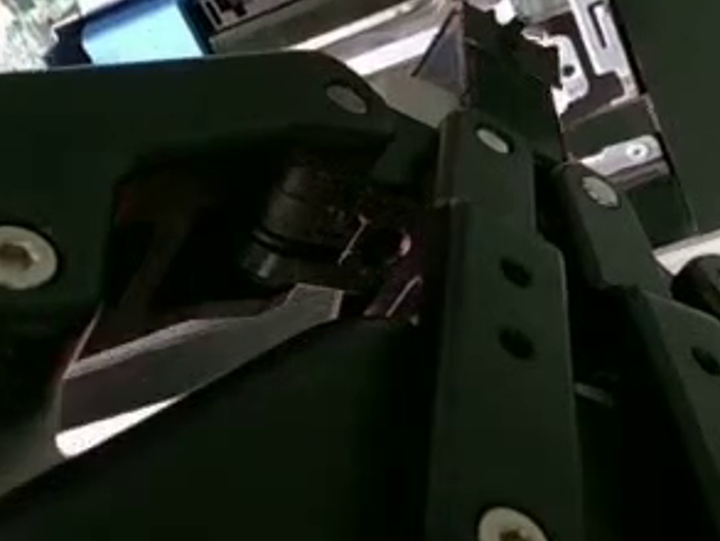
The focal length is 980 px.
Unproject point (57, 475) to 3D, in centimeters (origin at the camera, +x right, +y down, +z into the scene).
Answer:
(-2.0, 1.3, 6.7)

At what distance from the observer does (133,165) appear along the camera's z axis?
0.292ft

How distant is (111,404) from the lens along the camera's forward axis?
27.7cm

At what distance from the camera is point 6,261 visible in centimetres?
7.3

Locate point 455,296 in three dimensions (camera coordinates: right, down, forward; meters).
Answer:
(0.009, 0.002, 0.087)

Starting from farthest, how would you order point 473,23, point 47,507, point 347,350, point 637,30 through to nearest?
1. point 637,30
2. point 473,23
3. point 347,350
4. point 47,507

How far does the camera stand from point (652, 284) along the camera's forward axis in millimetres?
117

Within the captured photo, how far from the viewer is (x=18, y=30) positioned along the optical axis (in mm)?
382

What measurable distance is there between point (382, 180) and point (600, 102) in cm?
12.4

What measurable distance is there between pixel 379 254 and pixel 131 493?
0.180ft

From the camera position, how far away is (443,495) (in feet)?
0.222

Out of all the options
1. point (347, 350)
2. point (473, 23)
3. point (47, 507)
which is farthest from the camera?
point (473, 23)

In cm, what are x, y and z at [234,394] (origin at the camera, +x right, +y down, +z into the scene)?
(-1.0, 0.9, 7.8)

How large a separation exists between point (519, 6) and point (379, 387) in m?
0.161

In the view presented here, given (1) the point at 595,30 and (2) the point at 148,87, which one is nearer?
(2) the point at 148,87

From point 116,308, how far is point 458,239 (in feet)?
0.117

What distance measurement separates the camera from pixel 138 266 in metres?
0.103

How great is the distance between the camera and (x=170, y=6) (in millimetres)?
225

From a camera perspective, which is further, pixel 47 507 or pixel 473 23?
pixel 473 23

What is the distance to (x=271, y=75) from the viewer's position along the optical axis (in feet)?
0.360

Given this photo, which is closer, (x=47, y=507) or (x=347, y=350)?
(x=47, y=507)

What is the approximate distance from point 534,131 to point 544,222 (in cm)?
1.9

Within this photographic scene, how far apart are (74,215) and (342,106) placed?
42mm
